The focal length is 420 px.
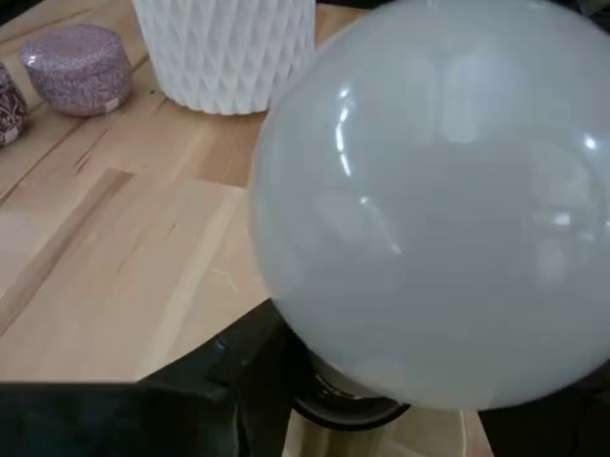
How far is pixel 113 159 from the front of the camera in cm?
26.4

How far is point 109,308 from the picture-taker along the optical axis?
197 millimetres

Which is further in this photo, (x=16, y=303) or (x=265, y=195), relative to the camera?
(x=16, y=303)

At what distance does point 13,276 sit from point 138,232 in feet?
0.195

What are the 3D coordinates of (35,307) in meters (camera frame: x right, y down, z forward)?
(-0.124, 0.037, 0.197)

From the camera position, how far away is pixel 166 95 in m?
0.303

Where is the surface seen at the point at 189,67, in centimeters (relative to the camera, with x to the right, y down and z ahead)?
(-7.2, -10.1, 26.5)

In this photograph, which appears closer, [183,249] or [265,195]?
[265,195]

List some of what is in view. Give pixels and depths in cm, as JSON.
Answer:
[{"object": "lightbulb", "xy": [465, 202], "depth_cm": 5.1}]

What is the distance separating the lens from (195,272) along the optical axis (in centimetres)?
21.0

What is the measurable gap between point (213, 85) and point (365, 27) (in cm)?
22.7

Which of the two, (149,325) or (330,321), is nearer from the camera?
(330,321)

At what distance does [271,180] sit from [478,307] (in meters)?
0.034

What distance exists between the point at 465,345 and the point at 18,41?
17.20 inches

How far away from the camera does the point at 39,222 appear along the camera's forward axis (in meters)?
0.230

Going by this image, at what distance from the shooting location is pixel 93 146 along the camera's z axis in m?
0.272

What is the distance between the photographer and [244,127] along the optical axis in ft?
0.943

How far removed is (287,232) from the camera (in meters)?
0.061
